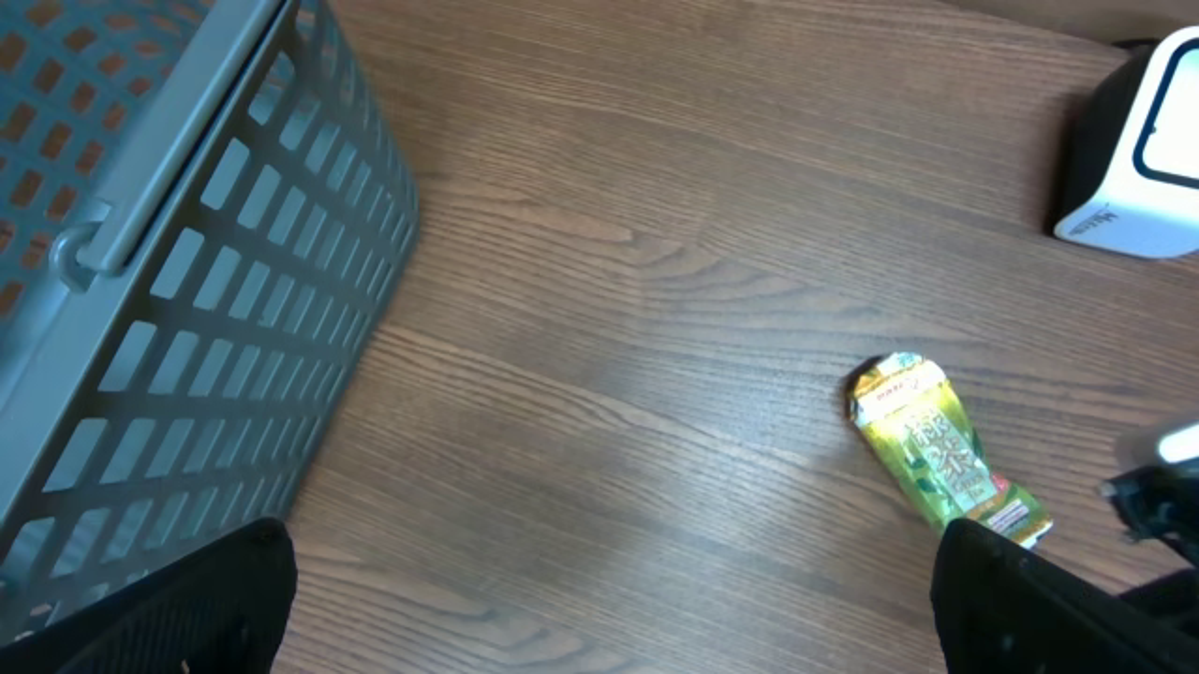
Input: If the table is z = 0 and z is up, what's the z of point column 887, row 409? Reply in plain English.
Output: Point column 887, row 409 is 3.3 cm above the table.
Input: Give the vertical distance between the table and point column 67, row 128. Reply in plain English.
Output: Relative to the table, the height of point column 67, row 128 is 7.7 cm.
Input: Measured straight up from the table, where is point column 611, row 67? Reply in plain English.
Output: Relative to the table, the height of point column 611, row 67 is 0.0 cm.
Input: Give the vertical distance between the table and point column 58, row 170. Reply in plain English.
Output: Relative to the table, the height of point column 58, row 170 is 6.8 cm.
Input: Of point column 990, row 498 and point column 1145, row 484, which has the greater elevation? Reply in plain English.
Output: The one that's higher is point column 1145, row 484.
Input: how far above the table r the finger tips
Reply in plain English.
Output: To bring its tips level with the table, the hand must descend 33.7 cm.
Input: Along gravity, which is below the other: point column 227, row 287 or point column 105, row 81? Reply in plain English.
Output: The one that's lower is point column 105, row 81.
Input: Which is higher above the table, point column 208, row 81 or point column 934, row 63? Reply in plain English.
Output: Of point column 208, row 81 and point column 934, row 63, point column 208, row 81 is higher.
